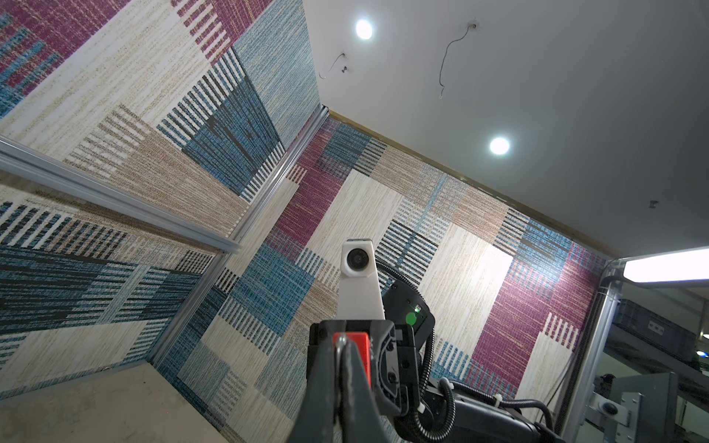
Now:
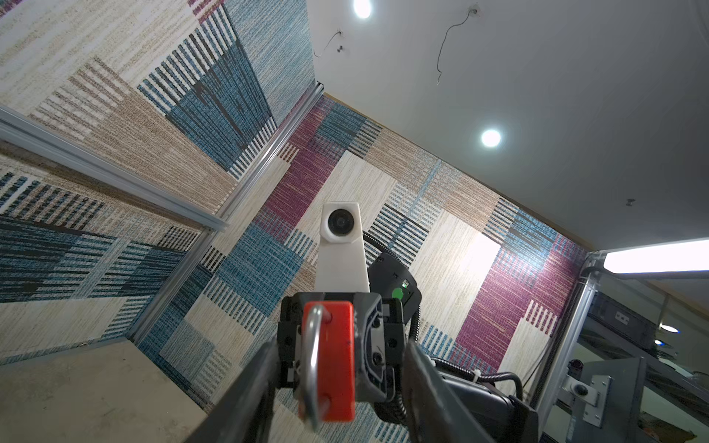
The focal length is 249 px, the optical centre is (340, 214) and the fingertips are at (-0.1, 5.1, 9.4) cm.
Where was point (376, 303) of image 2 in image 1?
[390, 329]
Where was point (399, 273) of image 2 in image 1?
[411, 299]
